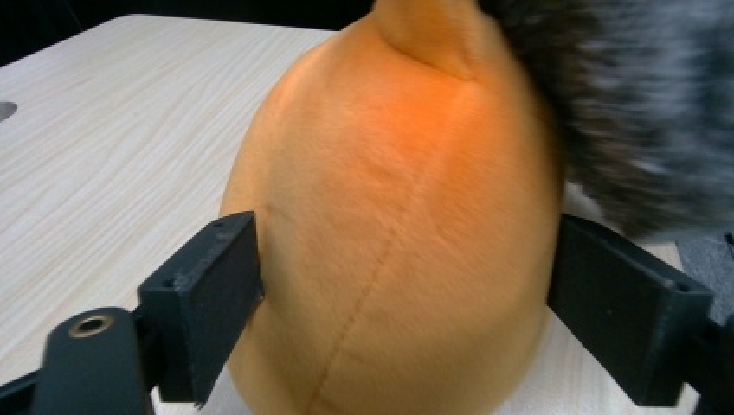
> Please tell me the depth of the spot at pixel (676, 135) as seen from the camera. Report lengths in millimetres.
84 mm.
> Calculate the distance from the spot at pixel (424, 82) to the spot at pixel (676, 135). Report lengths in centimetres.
5.9 cm
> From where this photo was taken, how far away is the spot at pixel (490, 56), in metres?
Depth: 0.075 m.
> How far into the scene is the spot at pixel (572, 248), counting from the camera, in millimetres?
Roughly 86 mm.
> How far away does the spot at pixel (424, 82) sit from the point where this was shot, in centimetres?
The depth is 7.6 cm.
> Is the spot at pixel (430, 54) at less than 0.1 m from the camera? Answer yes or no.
Yes.
